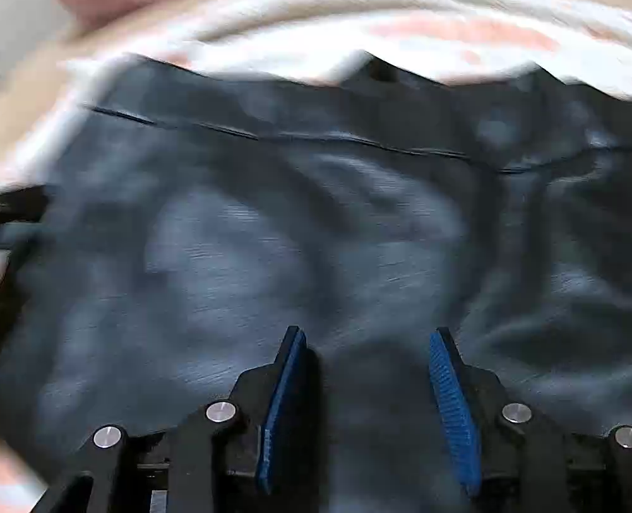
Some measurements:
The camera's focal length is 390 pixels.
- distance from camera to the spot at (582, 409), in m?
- 0.086 metres or so.
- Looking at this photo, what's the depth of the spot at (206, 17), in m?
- Around 0.389 metres.
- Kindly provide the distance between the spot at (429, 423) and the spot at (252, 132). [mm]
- It's about 152 millimetres.
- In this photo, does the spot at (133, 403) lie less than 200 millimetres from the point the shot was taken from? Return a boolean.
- true
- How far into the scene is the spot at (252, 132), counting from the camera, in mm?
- I'd estimate 184 millimetres.
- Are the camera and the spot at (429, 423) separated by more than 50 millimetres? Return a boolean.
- true
